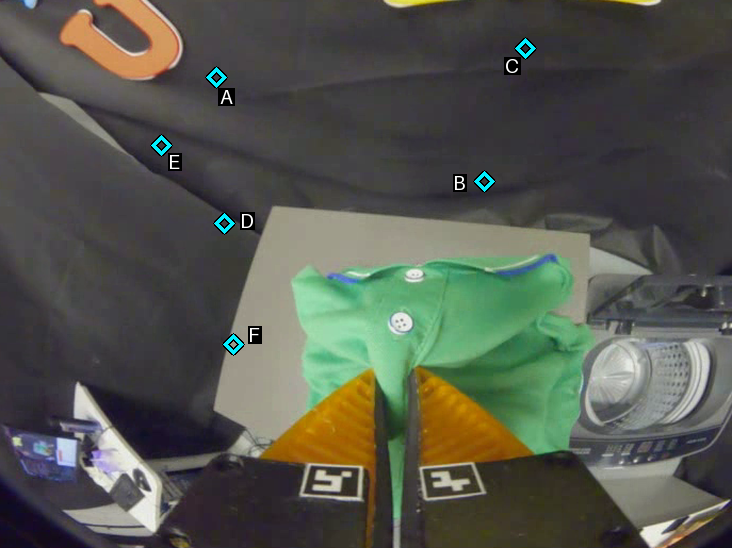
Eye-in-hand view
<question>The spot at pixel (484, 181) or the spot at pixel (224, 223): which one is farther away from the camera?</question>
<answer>spot at pixel (224, 223)</answer>
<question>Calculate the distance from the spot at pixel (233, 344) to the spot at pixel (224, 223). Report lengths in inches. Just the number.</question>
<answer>31</answer>
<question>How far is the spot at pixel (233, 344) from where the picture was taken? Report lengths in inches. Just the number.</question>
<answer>15</answer>
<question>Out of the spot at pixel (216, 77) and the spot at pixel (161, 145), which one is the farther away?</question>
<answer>spot at pixel (161, 145)</answer>
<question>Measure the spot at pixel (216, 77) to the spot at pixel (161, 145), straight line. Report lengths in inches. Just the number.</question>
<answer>14</answer>
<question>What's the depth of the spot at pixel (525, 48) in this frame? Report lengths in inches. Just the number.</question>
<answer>14</answer>
